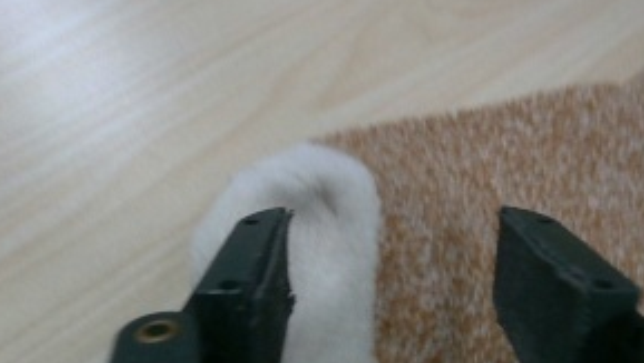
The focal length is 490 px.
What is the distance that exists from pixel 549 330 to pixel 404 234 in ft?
0.20

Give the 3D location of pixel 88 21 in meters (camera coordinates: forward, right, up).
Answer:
(0.227, -0.104, 0.071)

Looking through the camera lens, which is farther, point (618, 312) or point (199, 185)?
point (199, 185)

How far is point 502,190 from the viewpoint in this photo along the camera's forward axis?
14.4cm

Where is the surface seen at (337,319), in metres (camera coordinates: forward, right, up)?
(0.112, 0.004, -0.032)

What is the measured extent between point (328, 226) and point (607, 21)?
0.17m

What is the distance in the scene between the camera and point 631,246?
13.1cm

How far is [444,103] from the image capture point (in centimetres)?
18.3

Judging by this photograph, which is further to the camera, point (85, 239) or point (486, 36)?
point (486, 36)

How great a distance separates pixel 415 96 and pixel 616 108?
70 millimetres

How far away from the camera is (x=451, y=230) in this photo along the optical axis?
0.13 metres

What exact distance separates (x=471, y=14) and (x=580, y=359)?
0.18 metres

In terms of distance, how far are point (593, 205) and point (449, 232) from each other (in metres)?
0.05

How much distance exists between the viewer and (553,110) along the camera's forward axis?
0.16 metres

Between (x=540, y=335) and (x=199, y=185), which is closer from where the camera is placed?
(x=540, y=335)

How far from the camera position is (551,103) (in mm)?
161

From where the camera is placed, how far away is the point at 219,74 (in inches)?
7.89

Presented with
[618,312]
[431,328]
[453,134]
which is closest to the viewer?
[618,312]

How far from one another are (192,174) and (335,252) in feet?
0.24

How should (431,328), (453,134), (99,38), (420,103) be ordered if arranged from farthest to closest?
(99,38) > (420,103) > (453,134) > (431,328)

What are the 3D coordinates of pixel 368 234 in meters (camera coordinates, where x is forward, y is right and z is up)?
(0.131, 0.013, -0.015)

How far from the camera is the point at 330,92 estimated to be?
0.19 metres

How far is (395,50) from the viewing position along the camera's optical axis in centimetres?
20.2
